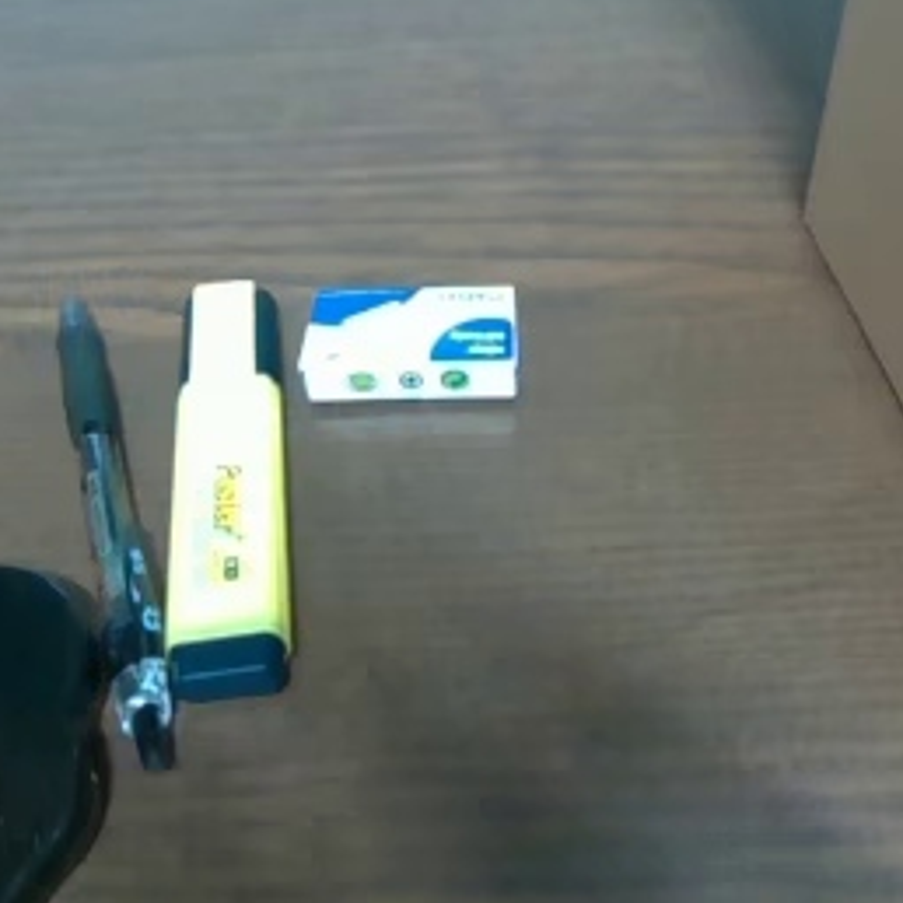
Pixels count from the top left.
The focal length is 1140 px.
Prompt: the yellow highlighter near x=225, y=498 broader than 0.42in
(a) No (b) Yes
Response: b

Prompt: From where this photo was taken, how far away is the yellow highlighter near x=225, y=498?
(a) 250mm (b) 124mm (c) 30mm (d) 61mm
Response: a

